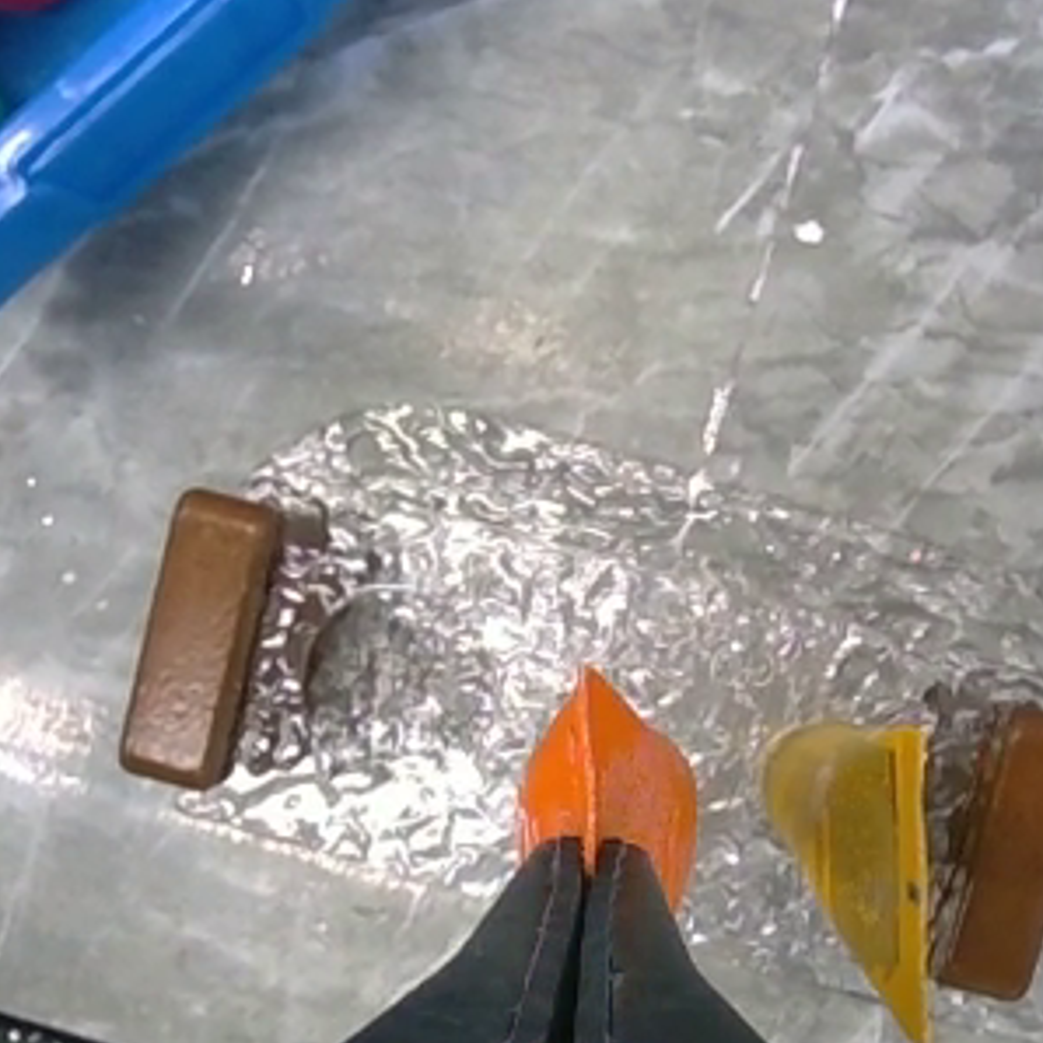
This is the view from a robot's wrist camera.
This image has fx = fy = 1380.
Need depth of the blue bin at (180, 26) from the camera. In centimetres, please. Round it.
Somewhere near 29 cm.
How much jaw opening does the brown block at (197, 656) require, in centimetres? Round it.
It's about 2 cm across.
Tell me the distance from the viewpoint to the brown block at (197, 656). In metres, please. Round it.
I'd estimate 0.27 m.
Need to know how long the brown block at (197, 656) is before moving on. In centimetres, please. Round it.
6 cm.
